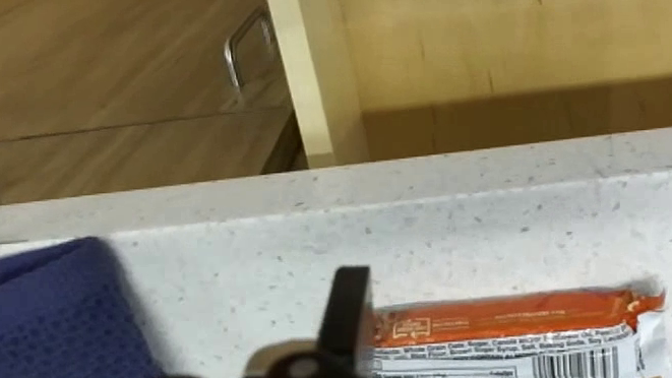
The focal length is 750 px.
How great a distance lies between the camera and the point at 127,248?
29.7cm

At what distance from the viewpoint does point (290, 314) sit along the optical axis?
0.986 feet

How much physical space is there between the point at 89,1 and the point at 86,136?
508 millimetres

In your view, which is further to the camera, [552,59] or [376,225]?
[552,59]

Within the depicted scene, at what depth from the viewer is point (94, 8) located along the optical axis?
35.67 inches

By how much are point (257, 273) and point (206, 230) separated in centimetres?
2.5

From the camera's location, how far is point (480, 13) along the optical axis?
1.274 ft

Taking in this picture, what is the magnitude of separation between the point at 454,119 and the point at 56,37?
53.0 centimetres

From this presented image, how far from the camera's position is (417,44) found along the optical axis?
0.402 meters

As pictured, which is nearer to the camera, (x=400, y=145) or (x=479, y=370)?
(x=479, y=370)

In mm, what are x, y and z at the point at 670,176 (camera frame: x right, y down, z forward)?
(118, -5, 251)

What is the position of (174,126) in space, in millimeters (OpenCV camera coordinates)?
(-100, -39, 487)

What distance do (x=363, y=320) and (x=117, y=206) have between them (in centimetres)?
20.3

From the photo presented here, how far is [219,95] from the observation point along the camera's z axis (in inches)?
20.62

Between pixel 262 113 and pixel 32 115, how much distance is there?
0.193 meters

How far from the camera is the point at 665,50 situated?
37.8cm

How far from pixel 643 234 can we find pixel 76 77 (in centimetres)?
50.8

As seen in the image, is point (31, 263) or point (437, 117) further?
point (437, 117)

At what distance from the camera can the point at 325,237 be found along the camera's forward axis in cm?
28.3

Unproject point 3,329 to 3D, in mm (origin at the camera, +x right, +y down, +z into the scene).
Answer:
(-117, 51, 282)

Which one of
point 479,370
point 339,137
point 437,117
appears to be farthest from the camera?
point 437,117

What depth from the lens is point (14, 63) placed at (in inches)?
28.76

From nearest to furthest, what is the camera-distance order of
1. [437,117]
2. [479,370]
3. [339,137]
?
[479,370] < [339,137] < [437,117]
